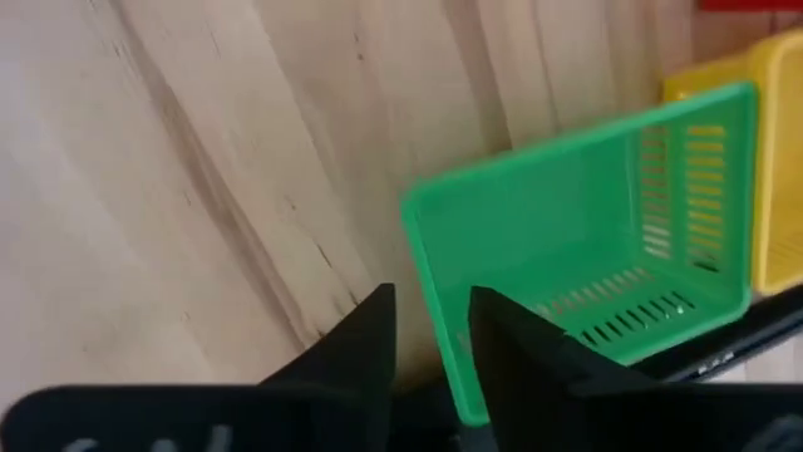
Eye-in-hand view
To be in line with the loose green basket at pixel (590, 239), the fingertips should slide 10 cm to the right.
The depth at the loose green basket at pixel (590, 239) is 24 cm.
